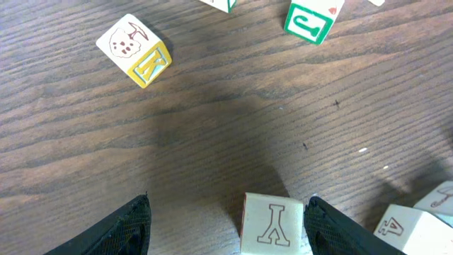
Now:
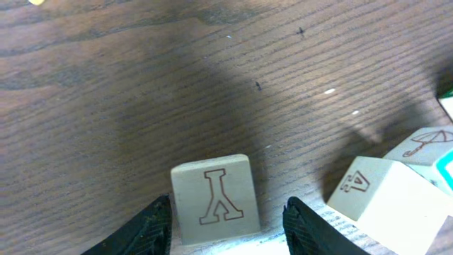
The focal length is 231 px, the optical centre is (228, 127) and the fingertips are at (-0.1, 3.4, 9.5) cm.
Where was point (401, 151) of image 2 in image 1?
[429, 202]
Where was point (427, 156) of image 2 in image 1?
[450, 208]
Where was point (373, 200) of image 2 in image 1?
[408, 243]
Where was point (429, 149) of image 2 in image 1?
[452, 201]
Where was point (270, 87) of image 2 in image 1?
[314, 147]
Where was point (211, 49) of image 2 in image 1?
[267, 118]
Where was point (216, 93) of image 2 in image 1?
[272, 152]
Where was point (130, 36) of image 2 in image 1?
[207, 109]
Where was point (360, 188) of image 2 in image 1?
[396, 232]
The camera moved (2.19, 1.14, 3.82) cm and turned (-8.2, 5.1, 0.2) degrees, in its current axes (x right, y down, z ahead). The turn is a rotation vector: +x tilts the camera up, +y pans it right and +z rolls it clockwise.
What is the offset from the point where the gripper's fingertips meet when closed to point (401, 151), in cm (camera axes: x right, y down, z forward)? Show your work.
Same point in image 1: (429, 202)
Lens distortion: small
With the camera's turn undone = (429, 202) rotated by (8.2, -5.1, -0.2) degrees = (390, 163)
Disparity in y = 163 - 151 = 12 px
Pixels from centre = 163 - 127 = 36 px
Depth = (focal length × move down - pixels from centre × move ahead) / disparity = (231 × 1.14 - 36 × 3.82) / 12 = (263.34 - 137.52) / 12 = 125.82 / 12 = 10.5 cm
Right of the camera = (x - centre x) × depth / focal length = (401 - 228) × 10.5 / 231 = 7.9 cm
Down from the camera = (y - centre y) × depth / focal length = (151 - 127) × 10.5 / 231 = 1.1 cm
Offset = (right, down, depth) - fingertips = (7.9, 1.1, 10.5) - (-0.1, 3.4, 9.5) = (8.0, -2.3, 1.0) cm
Between the fingers? no
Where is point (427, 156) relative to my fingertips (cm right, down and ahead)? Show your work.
Same point in image 1: (450, 208)
Lens distortion: small
With the camera's turn undone = (450, 208) rotated by (8.2, -5.1, -0.2) degrees = (407, 167)
Disparity in x = 407 - 427 = -20 px
Pixels from centre = 407 - 228 = 179 px
Depth = (focal length × move right - pixels from centre × move ahead) / disparity = (231 × 2.19 - 179 × 3.82) / (-20) = (505.89 - 683.78) / (-20) = -177.89 / (-20) = 8.9 cm
Right of the camera = (x - centre x) × depth / focal length = (427 - 228) × 8.9 / 231 = 7.7 cm
Down from the camera = (y - centre y) × depth / focal length = (156 - 127) × 8.9 / 231 = 1.1 cm
Offset = (right, down, depth) - fingertips = (7.7, 1.1, 8.9) - (-0.1, 3.4, 9.5) = (7.8, -2.3, -0.6) cm
Between the fingers? no
